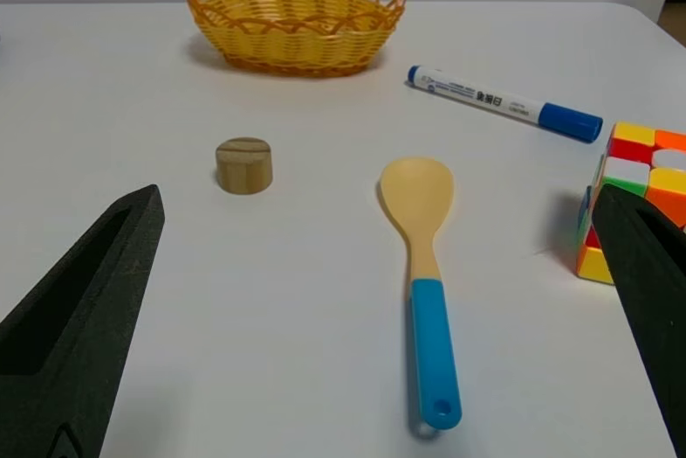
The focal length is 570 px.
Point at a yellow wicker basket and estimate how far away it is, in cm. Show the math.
Pixel: (297, 21)
Edge pixels: (194, 21), (396, 25)
Apparent span = √((396 − 194)² + (25 − 21)²) = 202 px
Actual span ≈ 16.6 cm
Distance = focal length × actual span / apparent span = 570 × 16.6 / 202 = 46.8 cm
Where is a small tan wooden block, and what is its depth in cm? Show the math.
Pixel: (243, 164)
Edge pixels: (244, 137), (244, 194)
Apparent span = 194 − 137 = 57 px
Actual span ≈ 3.3 cm
Distance = focal length × actual span / apparent span = 570 × 3.3 / 57 = 33.0 cm
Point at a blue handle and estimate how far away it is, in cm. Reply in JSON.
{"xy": [434, 346], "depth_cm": 22.3}
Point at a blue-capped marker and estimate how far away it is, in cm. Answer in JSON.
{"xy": [502, 102], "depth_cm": 39.6}
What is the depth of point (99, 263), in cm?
9.3
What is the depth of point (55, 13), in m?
0.59
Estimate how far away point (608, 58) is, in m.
0.48
